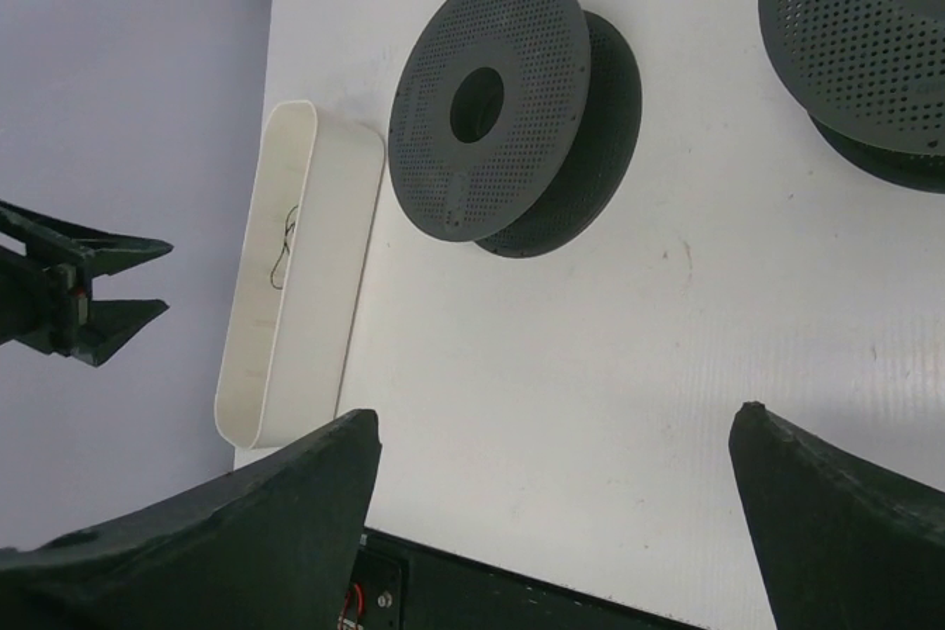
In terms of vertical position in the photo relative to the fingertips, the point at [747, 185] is further up.
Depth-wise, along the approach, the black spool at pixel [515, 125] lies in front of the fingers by 11.3 inches.
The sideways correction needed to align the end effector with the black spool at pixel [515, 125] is 0.9 inches left.
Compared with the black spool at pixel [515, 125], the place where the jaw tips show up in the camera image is lower.
